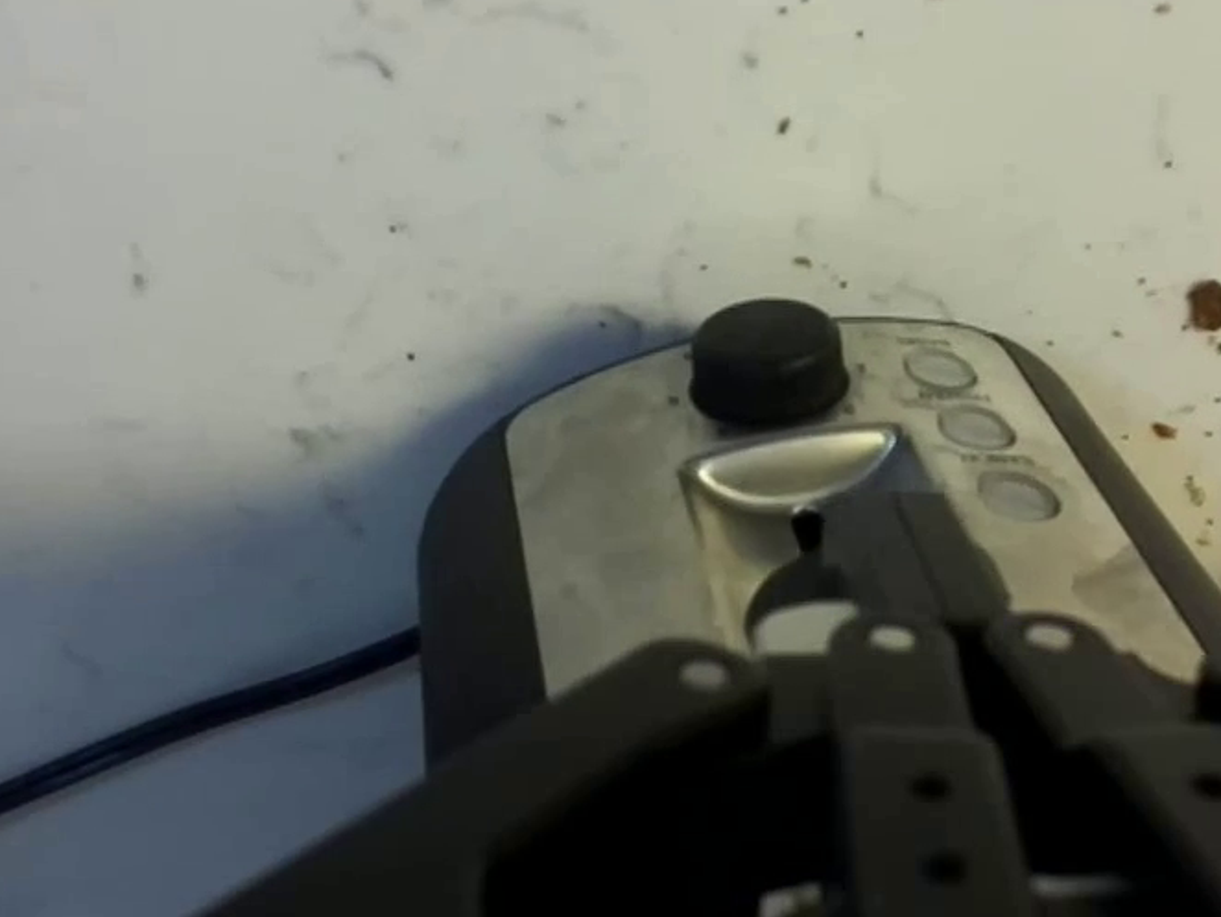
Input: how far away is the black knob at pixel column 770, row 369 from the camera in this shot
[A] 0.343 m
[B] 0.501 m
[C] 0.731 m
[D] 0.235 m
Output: D
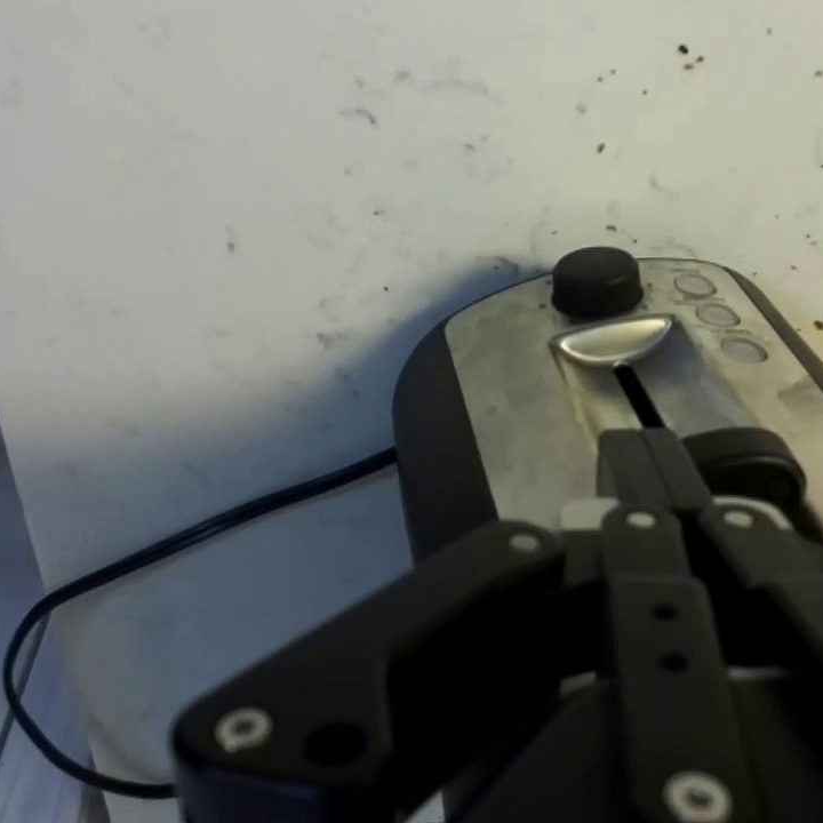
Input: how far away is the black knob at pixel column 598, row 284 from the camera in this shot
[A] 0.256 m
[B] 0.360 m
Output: A
